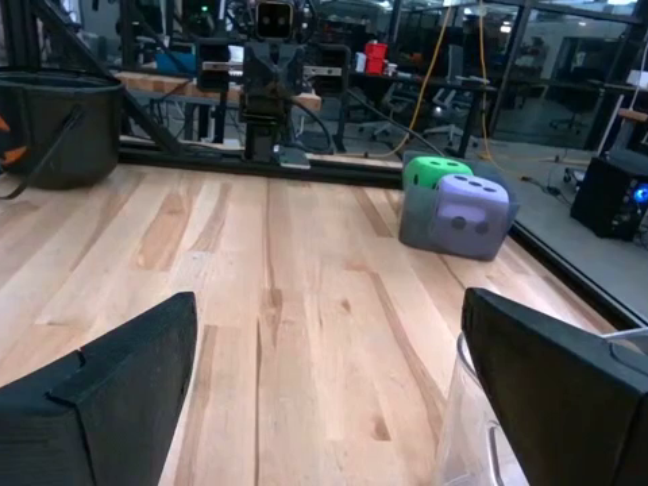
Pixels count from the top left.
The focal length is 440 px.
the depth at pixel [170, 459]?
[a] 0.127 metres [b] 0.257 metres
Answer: b
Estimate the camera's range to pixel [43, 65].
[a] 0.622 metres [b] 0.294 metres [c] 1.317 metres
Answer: a
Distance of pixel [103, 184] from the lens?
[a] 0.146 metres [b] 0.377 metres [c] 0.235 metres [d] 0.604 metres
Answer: d
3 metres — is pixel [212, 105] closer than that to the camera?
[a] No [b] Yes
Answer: b
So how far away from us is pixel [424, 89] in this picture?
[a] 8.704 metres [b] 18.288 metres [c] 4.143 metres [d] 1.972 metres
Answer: c
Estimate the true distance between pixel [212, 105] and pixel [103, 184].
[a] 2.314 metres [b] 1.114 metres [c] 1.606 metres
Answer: b
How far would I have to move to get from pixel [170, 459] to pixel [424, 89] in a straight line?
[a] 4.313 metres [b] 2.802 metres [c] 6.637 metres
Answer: a
